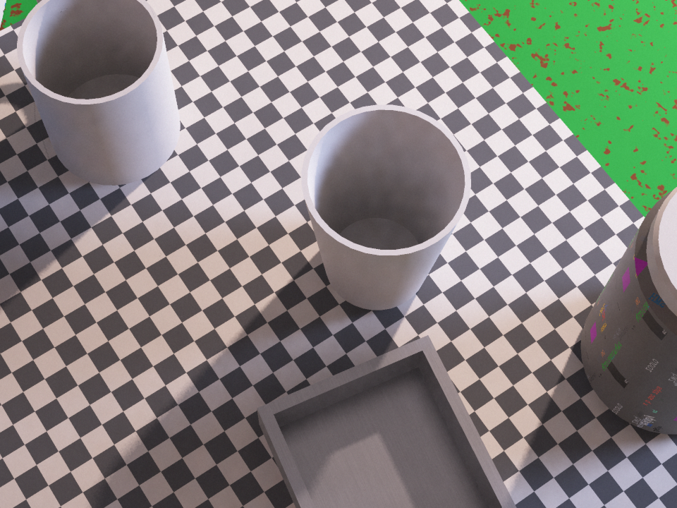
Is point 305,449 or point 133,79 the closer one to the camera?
point 305,449

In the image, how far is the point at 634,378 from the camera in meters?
0.59

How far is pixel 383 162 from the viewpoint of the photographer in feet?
2.10

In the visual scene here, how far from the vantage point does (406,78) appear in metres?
0.73

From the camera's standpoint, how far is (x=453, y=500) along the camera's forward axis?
0.62 m

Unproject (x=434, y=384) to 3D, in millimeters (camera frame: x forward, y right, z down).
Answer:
(631, 50, 68)

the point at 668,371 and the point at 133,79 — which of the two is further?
the point at 133,79

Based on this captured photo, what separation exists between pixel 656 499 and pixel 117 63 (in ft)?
1.28

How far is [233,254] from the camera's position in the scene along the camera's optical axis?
679mm

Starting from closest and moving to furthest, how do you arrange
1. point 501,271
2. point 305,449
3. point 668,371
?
point 668,371, point 305,449, point 501,271

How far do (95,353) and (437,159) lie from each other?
0.21 m

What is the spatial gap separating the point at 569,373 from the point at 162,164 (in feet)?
0.85

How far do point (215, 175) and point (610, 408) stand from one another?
0.26 m

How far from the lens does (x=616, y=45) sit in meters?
0.74

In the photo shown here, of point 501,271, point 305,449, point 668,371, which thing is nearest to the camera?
point 668,371

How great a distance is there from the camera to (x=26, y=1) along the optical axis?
2.449ft

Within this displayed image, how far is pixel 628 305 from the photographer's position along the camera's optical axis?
55.9 centimetres

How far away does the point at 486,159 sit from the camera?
27.83 inches

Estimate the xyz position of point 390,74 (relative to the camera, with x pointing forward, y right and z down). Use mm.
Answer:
(729, 31, -109)

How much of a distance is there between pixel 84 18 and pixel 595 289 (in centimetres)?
32.2

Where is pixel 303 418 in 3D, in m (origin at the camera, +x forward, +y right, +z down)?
(0.638, -0.019, 0.087)

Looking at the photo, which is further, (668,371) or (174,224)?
(174,224)

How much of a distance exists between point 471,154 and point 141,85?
0.20 meters
